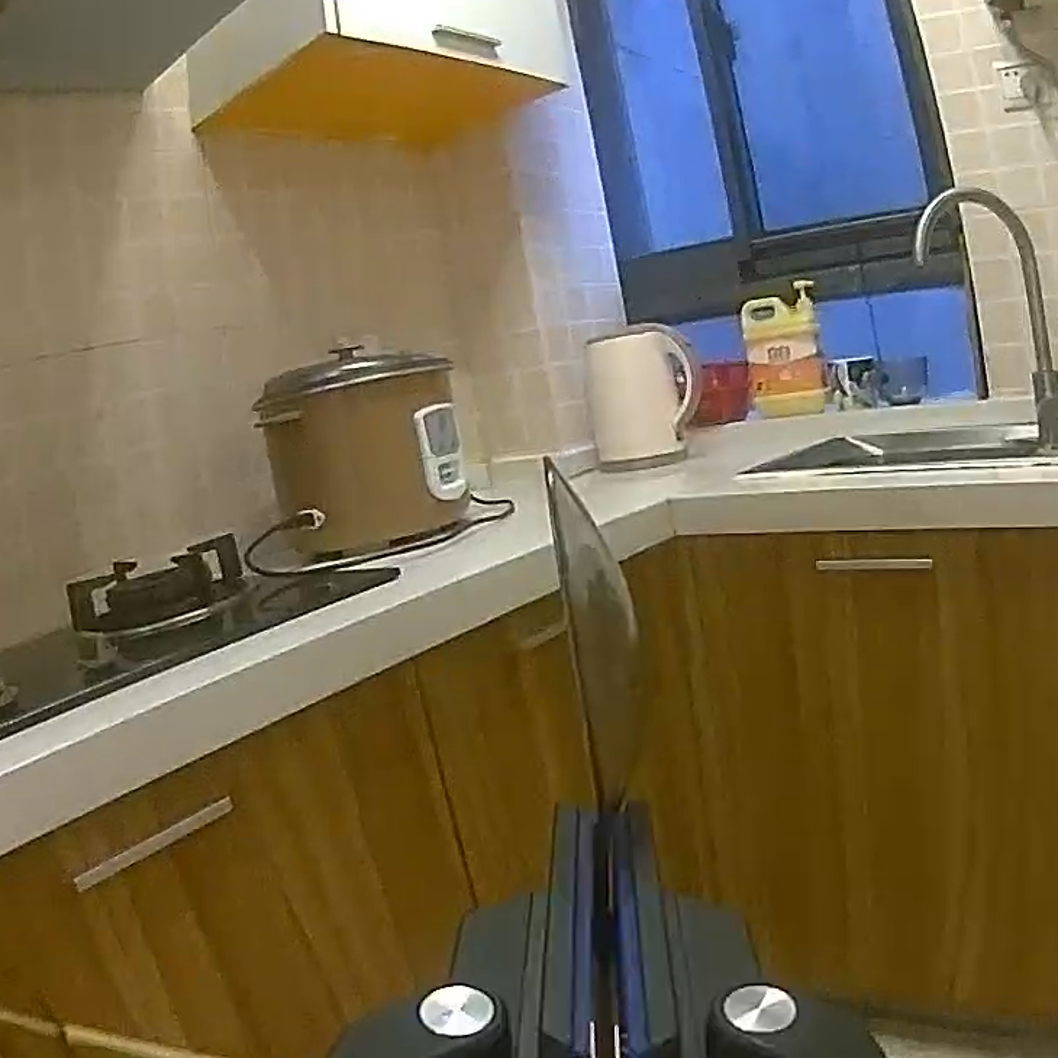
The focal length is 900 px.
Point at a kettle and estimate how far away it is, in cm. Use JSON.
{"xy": [638, 396], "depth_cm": 149.4}
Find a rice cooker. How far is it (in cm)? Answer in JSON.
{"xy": [360, 461], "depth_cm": 106.1}
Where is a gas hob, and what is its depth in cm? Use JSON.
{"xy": [157, 592], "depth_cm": 85.5}
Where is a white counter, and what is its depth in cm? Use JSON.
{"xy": [345, 621], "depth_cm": 72.8}
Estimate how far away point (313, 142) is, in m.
1.32
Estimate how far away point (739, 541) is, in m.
1.09
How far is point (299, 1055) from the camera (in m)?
0.68
